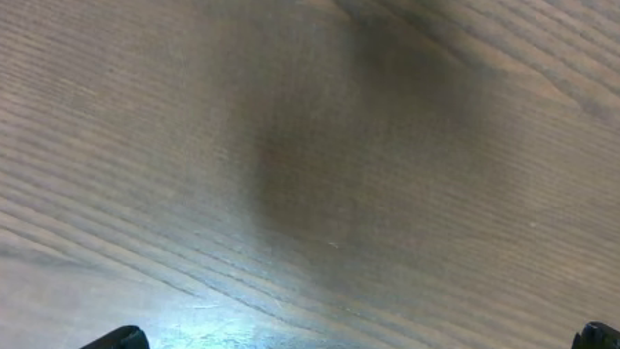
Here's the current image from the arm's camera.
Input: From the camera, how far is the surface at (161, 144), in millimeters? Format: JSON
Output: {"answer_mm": 259}
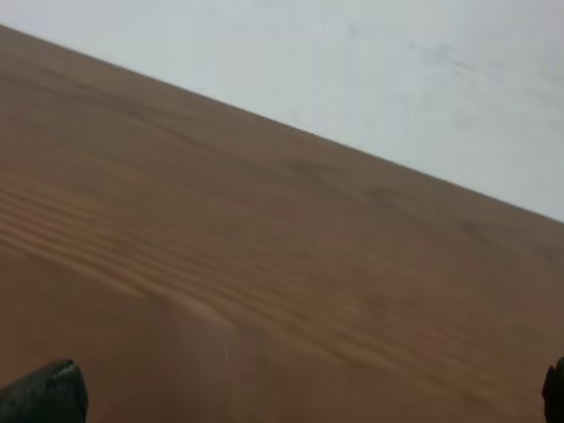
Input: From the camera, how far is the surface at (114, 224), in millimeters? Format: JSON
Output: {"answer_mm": 374}
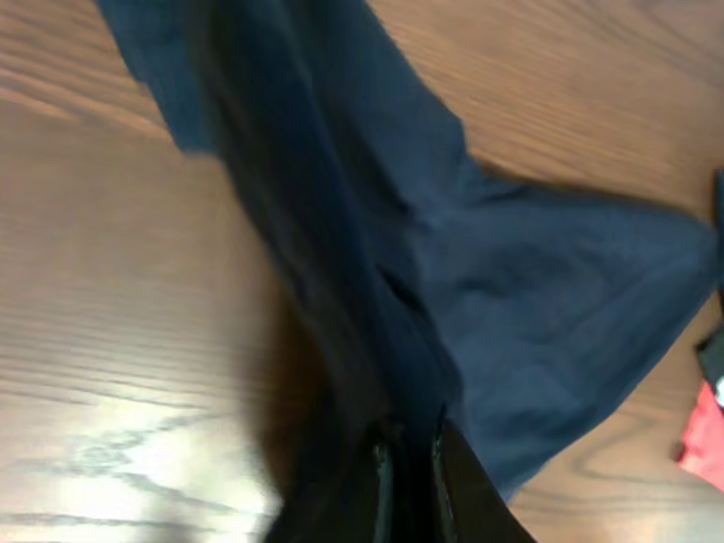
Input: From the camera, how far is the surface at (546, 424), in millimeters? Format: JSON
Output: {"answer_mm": 435}
